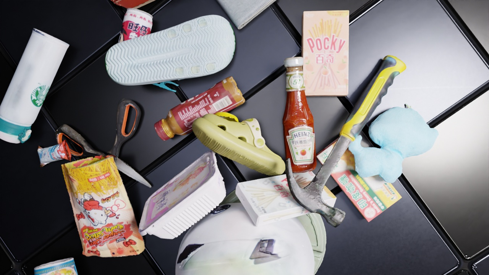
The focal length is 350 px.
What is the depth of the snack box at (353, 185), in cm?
65.7
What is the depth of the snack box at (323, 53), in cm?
65.7
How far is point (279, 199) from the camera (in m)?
0.597
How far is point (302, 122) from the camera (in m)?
0.607
